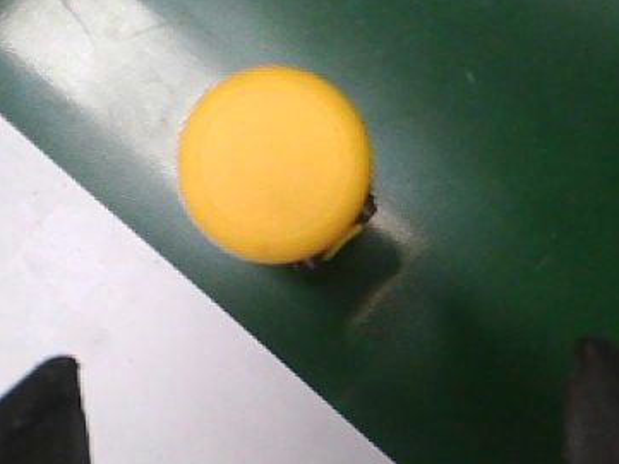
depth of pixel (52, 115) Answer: By my estimate, pixel (52, 115) is 24.2 cm from the camera.
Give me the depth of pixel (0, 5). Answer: Looking through the camera, pixel (0, 5) is about 24.3 cm away.
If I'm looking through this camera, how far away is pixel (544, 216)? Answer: By my estimate, pixel (544, 216) is 23.2 cm from the camera.
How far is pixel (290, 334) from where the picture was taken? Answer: Pixel (290, 334) sits 23.5 cm from the camera.
